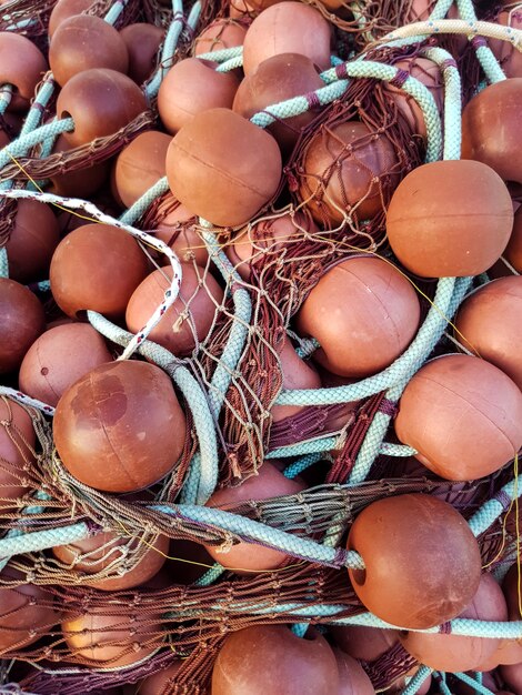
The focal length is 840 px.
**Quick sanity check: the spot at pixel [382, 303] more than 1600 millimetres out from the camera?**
No

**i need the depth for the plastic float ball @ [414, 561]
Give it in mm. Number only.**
715

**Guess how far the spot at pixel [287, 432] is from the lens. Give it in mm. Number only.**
769

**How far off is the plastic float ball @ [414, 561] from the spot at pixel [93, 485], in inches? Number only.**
11.0

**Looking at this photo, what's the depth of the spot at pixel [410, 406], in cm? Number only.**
76.4

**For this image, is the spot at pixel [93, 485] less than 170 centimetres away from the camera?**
Yes

